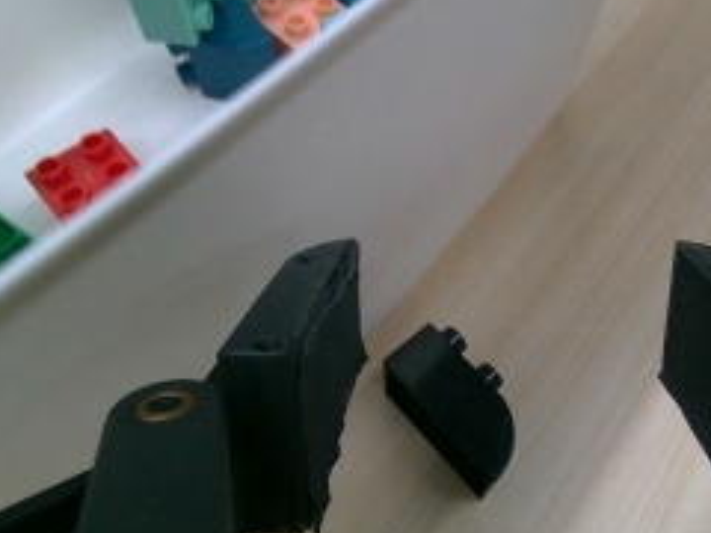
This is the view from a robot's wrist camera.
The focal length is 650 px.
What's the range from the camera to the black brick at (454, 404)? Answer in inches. 7.3
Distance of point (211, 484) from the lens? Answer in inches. 2.5
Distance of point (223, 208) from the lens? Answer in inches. 3.9
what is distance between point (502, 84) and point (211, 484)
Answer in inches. 5.5
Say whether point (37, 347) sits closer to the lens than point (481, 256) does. yep
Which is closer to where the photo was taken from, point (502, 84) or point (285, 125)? point (285, 125)
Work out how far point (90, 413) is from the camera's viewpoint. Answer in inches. 4.0
